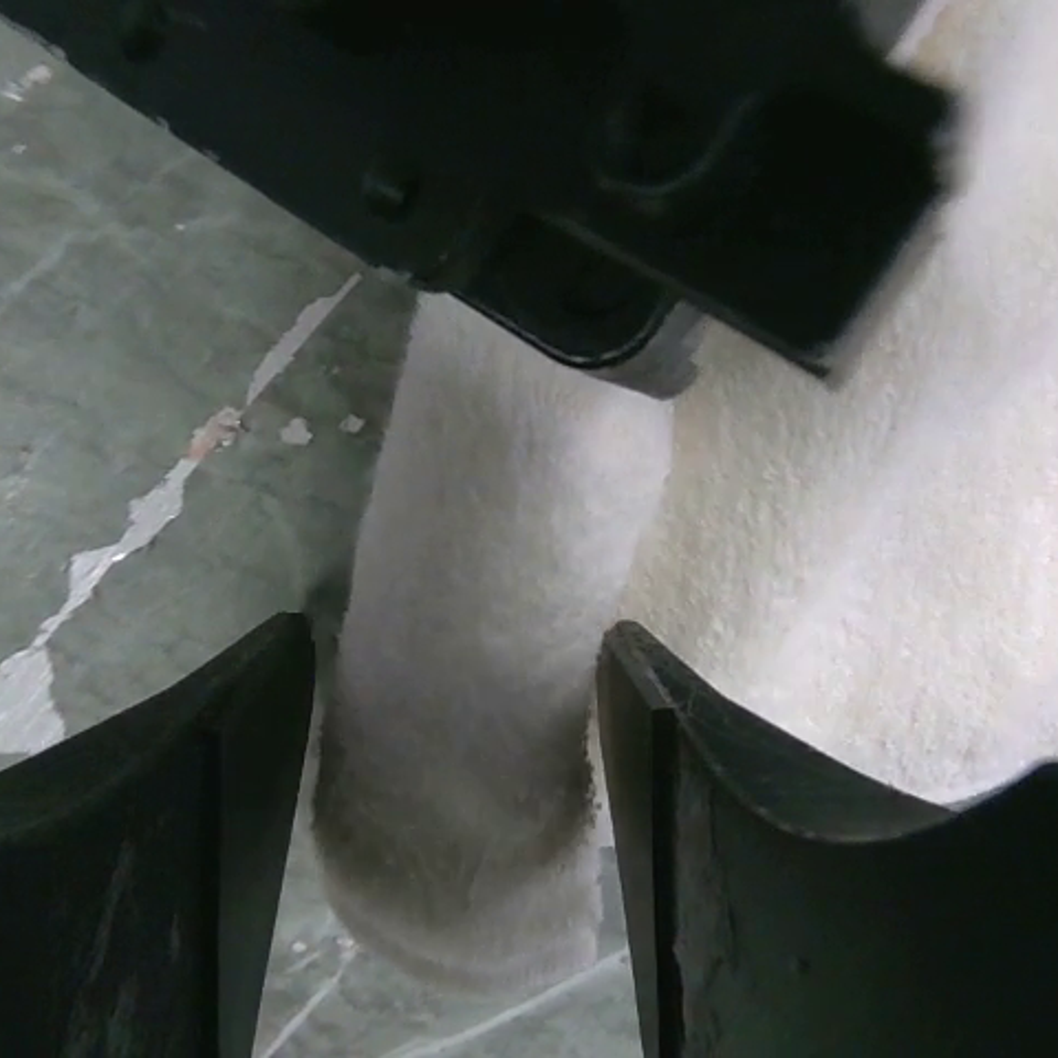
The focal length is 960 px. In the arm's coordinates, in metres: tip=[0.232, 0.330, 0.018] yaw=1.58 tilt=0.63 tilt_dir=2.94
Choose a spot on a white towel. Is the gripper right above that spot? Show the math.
White towel: at (492, 554)
Going straight down, the gripper lands at: (454, 644)
Offset right in the image ≈ 0.004 m
Offset up in the image ≈ 0.020 m
Image right, in the arm's axes = (cos(yaw), sin(yaw)) = (cos(1.58), sin(1.58)) = (-0.009, 1.000)
Image up, in the arm's axes = (-sin(yaw), cos(yaw)) = (-1.000, -0.009)
Move = offset right × image right + offset up × image up = 0.004 × (-0.009, 1.000) + 0.020 × (-1.000, -0.009) = (-0.020, 0.004) m
New position = tip + move = (0.232, 0.330) + (-0.020, 0.004) = (0.212, 0.334) m
Distance to move = √((-0.020)² + 0.004²) = 0.02040 m
Lined up (within 0.02 m)? 0.02040 ≥ 0.02, so no
